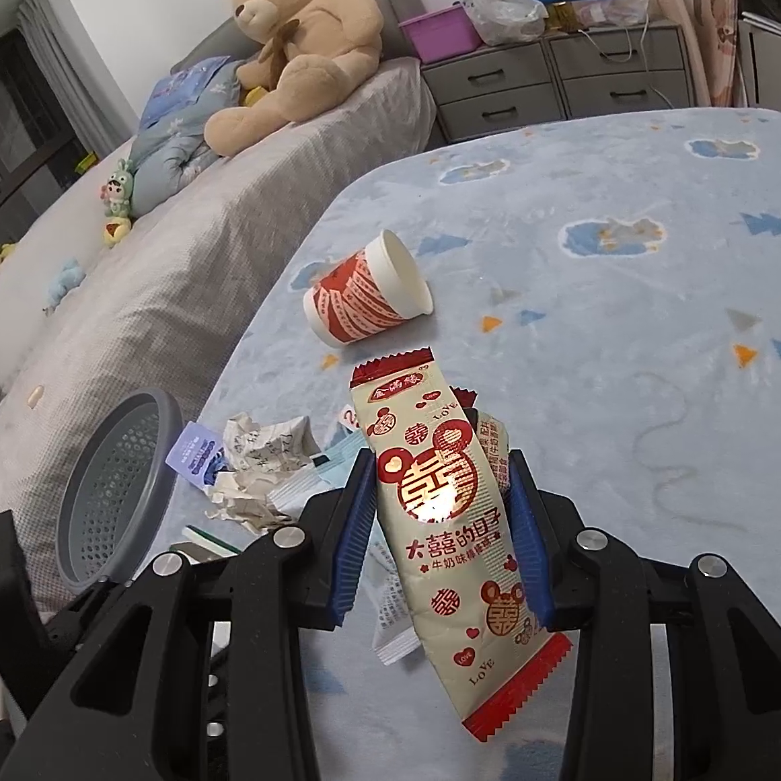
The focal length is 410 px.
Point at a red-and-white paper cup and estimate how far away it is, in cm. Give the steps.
Pixel: (374, 290)
Endpoints: (344, 259), (382, 330)
Span in the image = sqrt((382 - 344)^2 + (330 - 259)^2) = 81 px
True span ≈ 5.9 cm
Depth = focal length * true span / span in the image = 410 * 5.9 / 81 = 29.9 cm
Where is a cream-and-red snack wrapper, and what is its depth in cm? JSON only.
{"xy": [441, 515], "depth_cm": 10.2}
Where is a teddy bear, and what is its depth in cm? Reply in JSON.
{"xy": [311, 65], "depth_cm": 83.2}
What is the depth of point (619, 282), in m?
0.266
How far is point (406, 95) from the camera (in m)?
1.159
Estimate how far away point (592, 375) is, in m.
0.229
